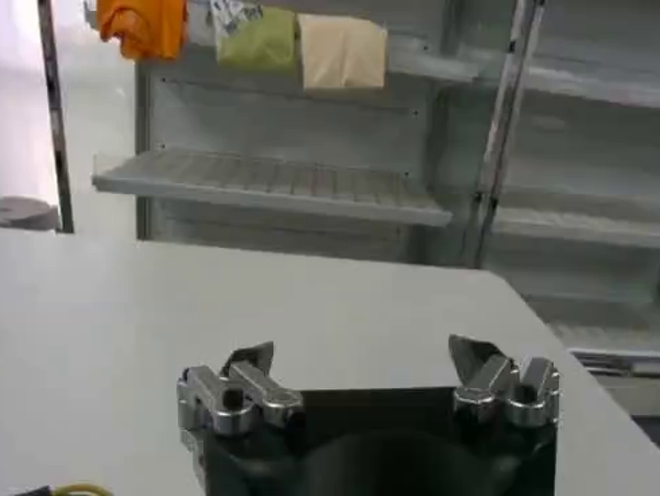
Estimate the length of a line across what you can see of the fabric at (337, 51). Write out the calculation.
True span ≈ 18.9 cm
Edges: (302, 51), (385, 51)
Span in pixels = 385 − 302 = 83 px
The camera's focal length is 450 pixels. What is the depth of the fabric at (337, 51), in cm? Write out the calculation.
Distance from the camera = focal length × true span / span in pixels = 450 × 18.9 / 83 = 102.5 cm
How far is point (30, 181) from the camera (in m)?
1.648
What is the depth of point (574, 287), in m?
1.645
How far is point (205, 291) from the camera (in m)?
0.486
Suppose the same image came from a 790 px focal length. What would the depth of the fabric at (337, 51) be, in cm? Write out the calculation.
Distance from the camera = focal length × true span / span in pixels = 790 × 18.9 / 83 = 179.9 cm
